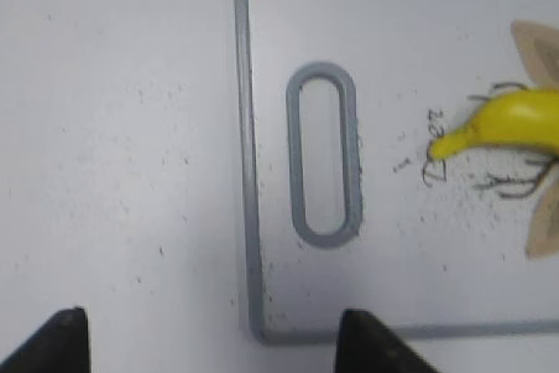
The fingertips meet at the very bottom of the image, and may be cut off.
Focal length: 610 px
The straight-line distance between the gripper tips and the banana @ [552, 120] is 28 cm.
